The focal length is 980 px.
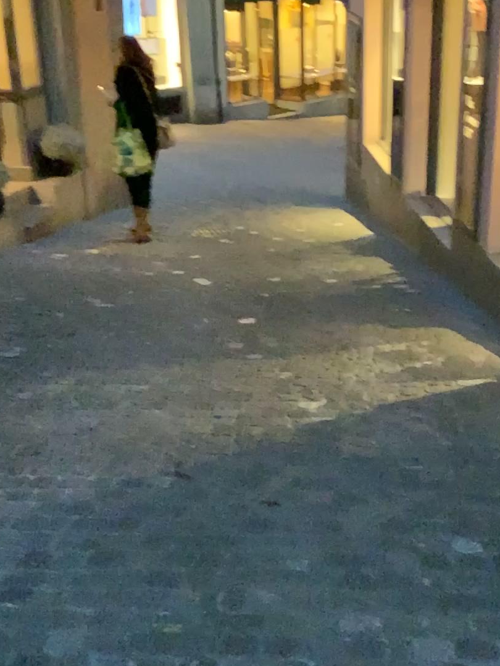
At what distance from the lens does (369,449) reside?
11.8 ft

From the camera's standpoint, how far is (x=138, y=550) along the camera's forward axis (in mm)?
2915

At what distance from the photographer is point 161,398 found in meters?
4.26

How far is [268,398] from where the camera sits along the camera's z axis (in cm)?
420

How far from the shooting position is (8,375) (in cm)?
464

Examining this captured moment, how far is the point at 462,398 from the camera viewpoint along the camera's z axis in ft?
13.5

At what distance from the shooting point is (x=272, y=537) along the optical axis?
9.69 feet

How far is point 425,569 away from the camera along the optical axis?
8.89 feet
